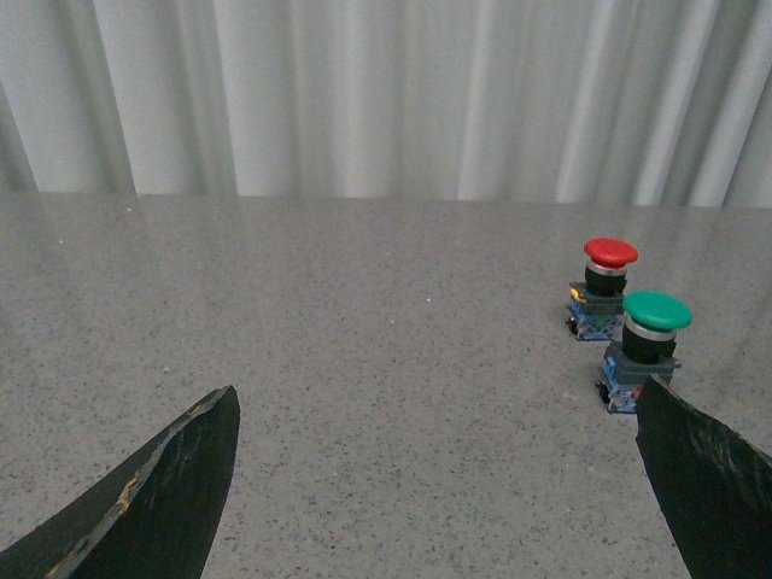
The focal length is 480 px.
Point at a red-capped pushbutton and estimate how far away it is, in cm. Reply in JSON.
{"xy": [609, 252], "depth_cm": 35.2}
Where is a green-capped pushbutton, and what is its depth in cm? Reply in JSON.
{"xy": [655, 310], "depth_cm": 28.0}
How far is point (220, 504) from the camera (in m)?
0.091
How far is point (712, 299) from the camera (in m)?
0.445
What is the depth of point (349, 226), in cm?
60.2
